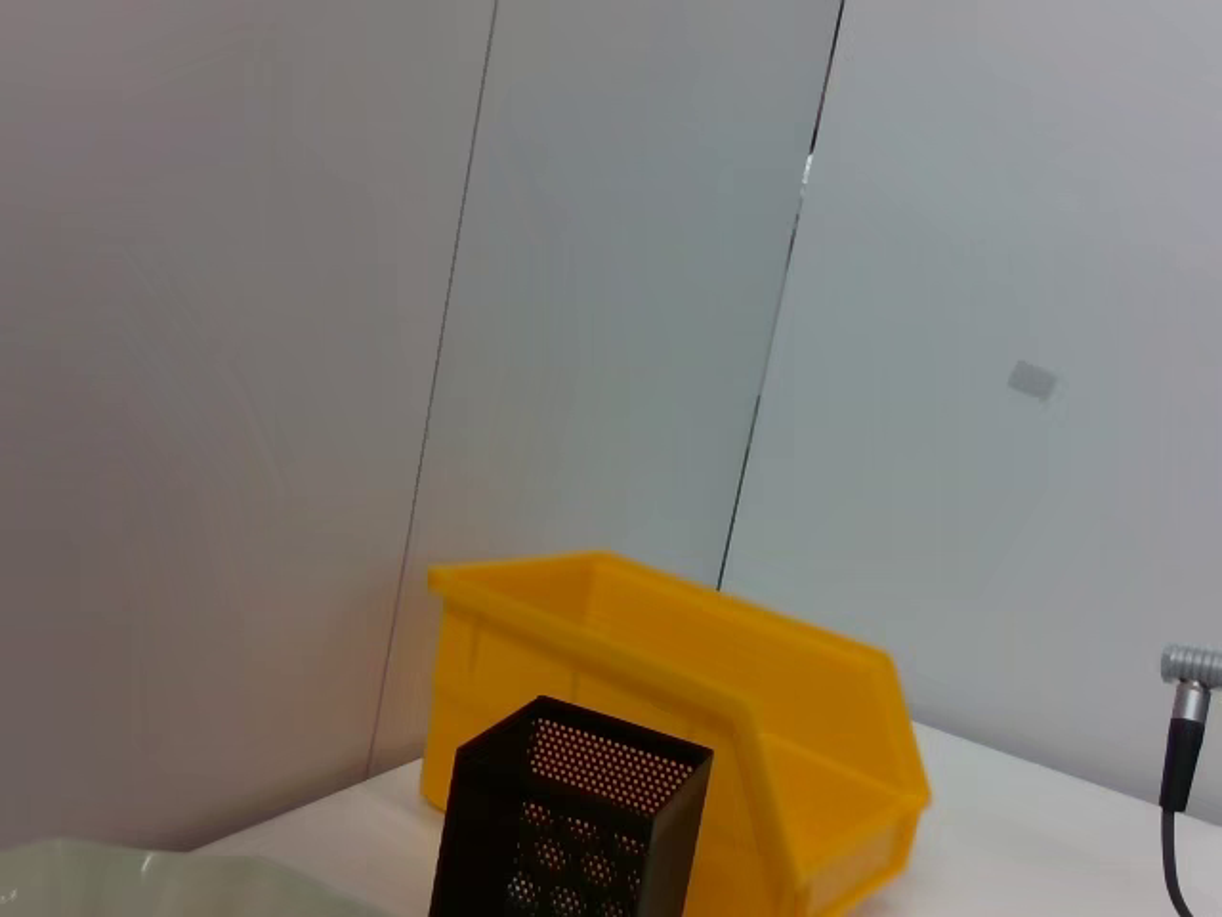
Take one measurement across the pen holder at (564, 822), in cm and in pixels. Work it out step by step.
Physical span ≈ 8.9 cm
Edges: (448, 800), (695, 840)
Span in the image = √((695 − 448)² + (840 − 800)²) = 250 px
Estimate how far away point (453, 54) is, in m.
0.548
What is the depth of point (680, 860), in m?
0.404
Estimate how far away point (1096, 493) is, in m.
0.833
